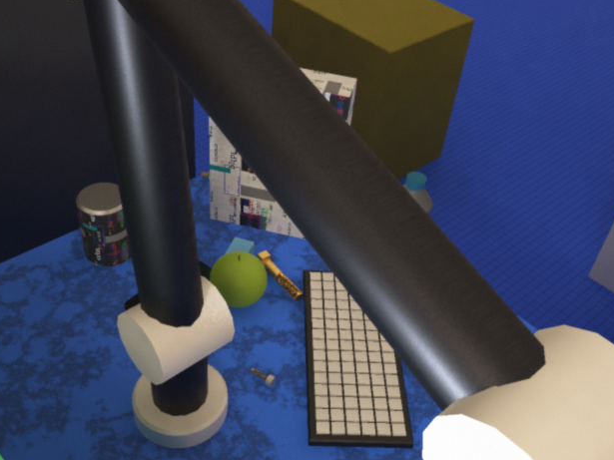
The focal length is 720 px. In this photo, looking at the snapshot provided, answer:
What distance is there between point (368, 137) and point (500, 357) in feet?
6.916

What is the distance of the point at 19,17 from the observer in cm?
118.1

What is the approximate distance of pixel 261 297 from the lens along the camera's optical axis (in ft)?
3.493

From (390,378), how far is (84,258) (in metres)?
0.497

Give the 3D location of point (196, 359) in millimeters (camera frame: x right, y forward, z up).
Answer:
(-122, 789, -143)

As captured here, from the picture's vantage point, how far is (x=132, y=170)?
0.648 m

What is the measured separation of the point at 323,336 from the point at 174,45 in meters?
0.587

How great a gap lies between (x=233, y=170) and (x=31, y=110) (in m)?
0.430

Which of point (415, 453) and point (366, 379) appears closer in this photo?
point (415, 453)

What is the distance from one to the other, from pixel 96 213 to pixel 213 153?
0.200 meters

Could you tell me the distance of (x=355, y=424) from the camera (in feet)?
2.922

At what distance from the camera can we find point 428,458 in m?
0.396

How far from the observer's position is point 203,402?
87.1 cm

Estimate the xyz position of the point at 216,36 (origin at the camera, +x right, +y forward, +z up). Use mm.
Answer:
(-59, 471, 126)

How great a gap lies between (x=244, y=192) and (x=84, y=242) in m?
0.254

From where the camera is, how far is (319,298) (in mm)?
1051

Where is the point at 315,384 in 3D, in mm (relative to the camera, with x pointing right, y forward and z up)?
(12, 932, -201)

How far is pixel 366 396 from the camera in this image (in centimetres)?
92.6

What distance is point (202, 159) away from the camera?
269.2cm
